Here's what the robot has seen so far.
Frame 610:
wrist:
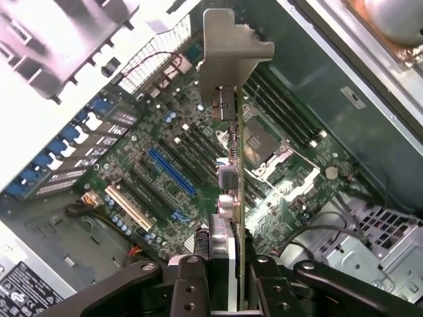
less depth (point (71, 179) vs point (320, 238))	point (71, 179)
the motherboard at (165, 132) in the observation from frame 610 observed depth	15.1 inches
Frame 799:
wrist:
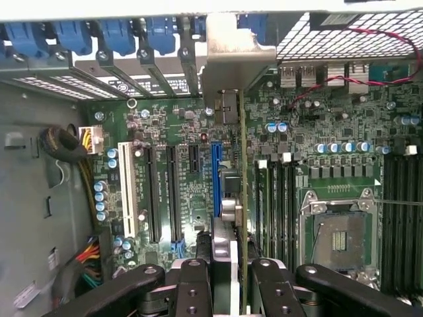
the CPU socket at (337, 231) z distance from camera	9.8 inches
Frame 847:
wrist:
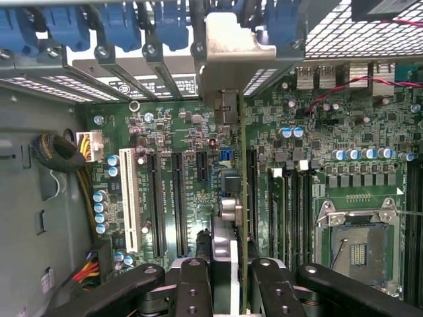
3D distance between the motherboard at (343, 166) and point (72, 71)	8.4 inches
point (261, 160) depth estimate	8.7 inches
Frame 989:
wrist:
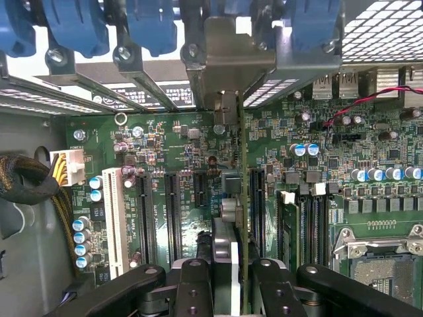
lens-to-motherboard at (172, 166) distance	7.4 inches
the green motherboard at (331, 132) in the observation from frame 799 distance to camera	9.5 inches
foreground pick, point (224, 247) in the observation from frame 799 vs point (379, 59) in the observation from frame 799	point (224, 247) in the observation from frame 799
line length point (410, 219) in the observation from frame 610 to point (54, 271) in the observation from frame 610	16.3 inches
